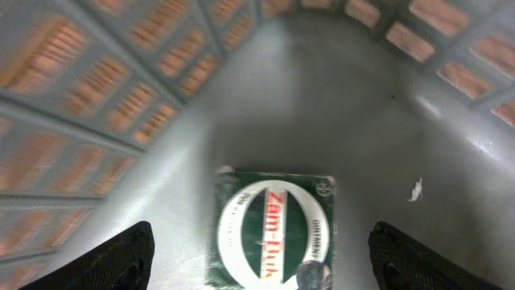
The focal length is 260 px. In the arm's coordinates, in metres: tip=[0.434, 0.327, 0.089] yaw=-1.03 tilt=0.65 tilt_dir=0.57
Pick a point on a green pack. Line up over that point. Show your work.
Green pack: at (270, 246)
Spot straight below the gripper: (258, 228)
Offset right in the picture ≈ 0.006 m
Offset up in the picture ≈ -0.008 m
Picture right, in the arm's axes = (cos(yaw), sin(yaw)) = (cos(-1.03), sin(-1.03)) = (0.515, -0.857)
Picture up, in the arm's axes = (-sin(yaw), cos(yaw)) = (0.857, 0.515)
Move = offset right × picture right + offset up × picture up = 0.006 × (0.515, -0.857) + (-0.008) × (0.857, 0.515) = (-0.004, -0.009) m
Target = tip + move = (0.434, 0.327) + (-0.004, -0.009) = (0.430, 0.318) m
Distance to move = √((-0.004)² + (-0.009)²) = 0.010 m
Lined up before the move (within 0.02 m)? 0.010 < 0.02, so yes
